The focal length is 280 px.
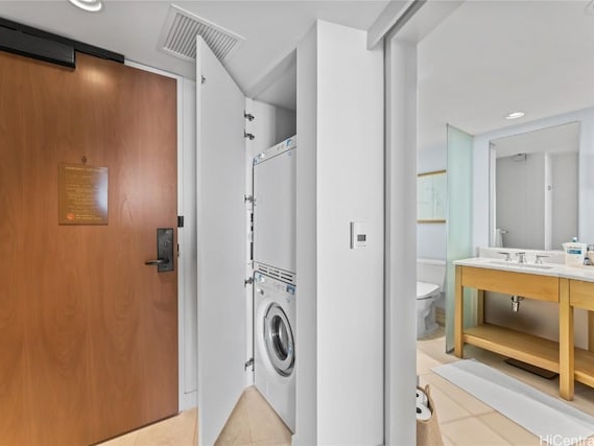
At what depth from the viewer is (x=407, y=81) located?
1.35 metres

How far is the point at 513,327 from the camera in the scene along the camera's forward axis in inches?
106

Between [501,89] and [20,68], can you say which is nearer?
[20,68]

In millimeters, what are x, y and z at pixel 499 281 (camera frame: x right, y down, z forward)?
(1640, 474, 2299)

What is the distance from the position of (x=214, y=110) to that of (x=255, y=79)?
1.55 ft

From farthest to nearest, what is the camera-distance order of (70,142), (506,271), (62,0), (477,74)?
1. (506,271)
2. (477,74)
3. (70,142)
4. (62,0)

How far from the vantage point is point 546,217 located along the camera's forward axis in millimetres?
2453

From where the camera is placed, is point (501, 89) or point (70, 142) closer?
point (70, 142)

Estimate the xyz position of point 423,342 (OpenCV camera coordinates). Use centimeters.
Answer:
(129, 121, 288)

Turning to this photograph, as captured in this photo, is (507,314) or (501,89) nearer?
(501,89)

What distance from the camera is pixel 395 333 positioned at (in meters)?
1.33

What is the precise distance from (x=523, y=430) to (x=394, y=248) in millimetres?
1394

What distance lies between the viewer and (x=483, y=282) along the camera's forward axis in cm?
240

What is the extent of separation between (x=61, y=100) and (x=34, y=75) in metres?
0.14

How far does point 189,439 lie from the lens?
1.54 metres

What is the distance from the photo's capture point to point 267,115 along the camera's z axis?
213 cm

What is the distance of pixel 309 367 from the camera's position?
1.30 m

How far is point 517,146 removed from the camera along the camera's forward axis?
104 inches

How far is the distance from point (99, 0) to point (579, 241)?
11.3 ft

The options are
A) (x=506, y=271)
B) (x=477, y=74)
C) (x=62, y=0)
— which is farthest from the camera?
(x=506, y=271)

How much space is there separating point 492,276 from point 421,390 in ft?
4.38

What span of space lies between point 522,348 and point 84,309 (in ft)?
10.1

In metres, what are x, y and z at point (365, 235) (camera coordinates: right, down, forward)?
(0.32, 0.06, 1.33)
